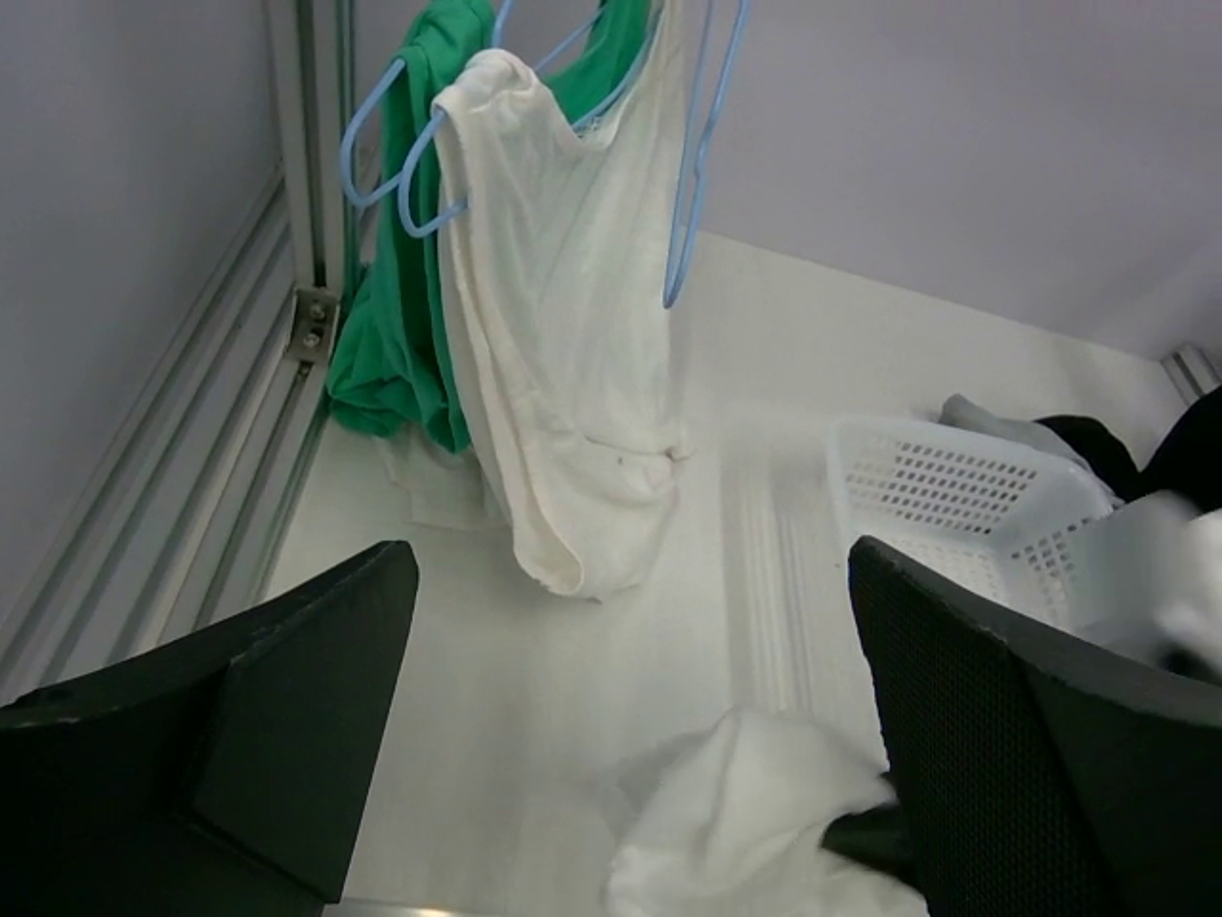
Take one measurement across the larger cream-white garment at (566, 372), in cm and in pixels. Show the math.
Actual span: about 26.8 cm
Endpoints: (560, 112), (572, 595)
Span in pixels = sqrt((572 - 560)^2 + (595 - 112)^2) = 483 px
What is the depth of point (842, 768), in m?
0.261
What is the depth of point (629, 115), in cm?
47.4
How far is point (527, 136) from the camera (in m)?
0.319
